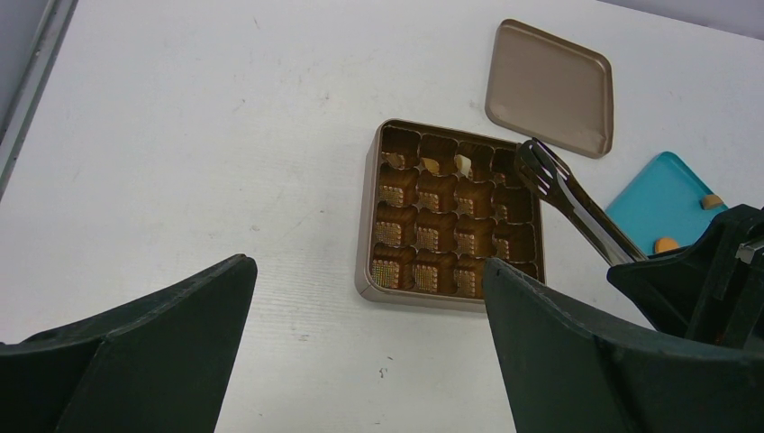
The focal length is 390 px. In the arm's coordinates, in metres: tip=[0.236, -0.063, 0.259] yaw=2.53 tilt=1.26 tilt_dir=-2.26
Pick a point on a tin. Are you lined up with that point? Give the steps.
Tin: at (423, 299)
Spot straight below the gripper: (315, 328)
Gap right in the picture ≈ 0.098 m
Gap up in the picture ≈ 0.026 m
Picture right, in the arm's axes = (cos(yaw), sin(yaw)) = (cos(2.53), sin(2.53)) = (-0.819, 0.574)
Picture up, in the arm's axes = (-sin(yaw), cos(yaw)) = (-0.574, -0.819)
Move = gap right * picture right + gap up * picture up = 0.098 * (-0.819, 0.574) + 0.026 * (-0.574, -0.819) = (-0.095, 0.035) m
New position = tip + move = (0.236, -0.063) + (-0.095, 0.035) = (0.141, -0.028) m
Length of the move = sqrt((-0.095)^2 + 0.035^2) = 0.101 m
Lined up (within 0.02 m)? 0.101 >= 0.02, so no
